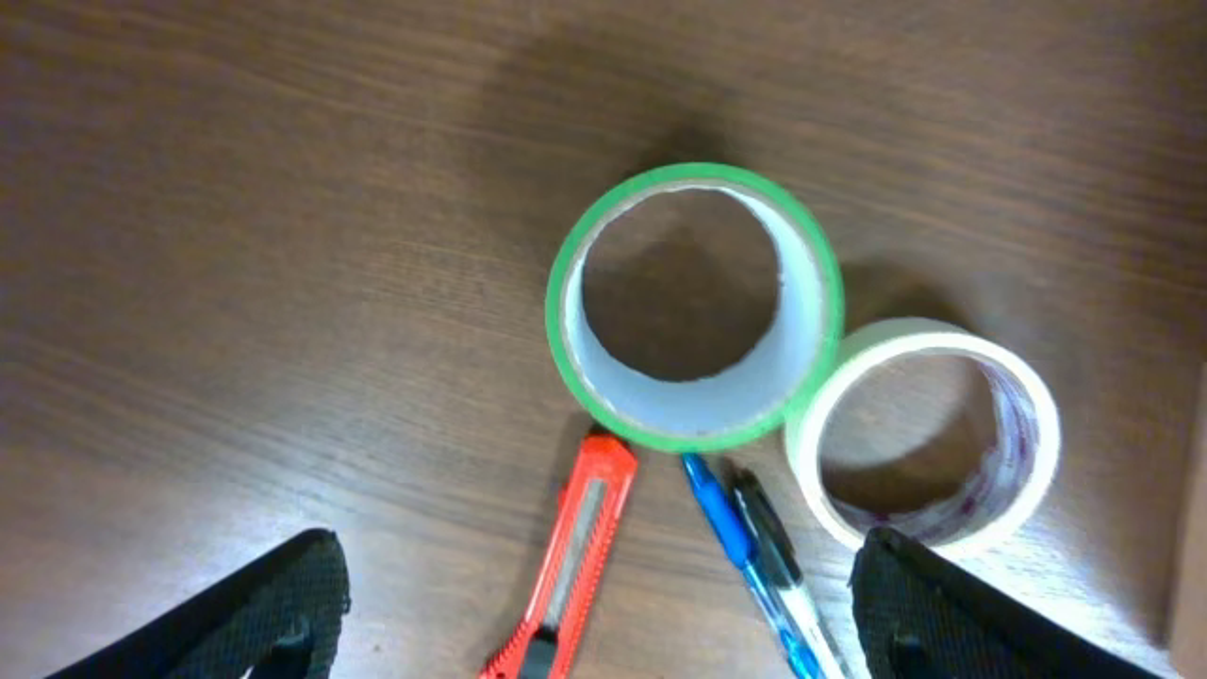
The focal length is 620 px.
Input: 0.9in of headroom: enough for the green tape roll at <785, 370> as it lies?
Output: no
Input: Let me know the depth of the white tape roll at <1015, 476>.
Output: around 8.9in
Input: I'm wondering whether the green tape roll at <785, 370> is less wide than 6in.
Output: yes
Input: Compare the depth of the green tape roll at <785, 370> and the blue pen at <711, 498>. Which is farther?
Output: the blue pen
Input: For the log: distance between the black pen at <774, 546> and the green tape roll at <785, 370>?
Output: around 3.4in
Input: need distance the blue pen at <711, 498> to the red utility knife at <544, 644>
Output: around 4.0in
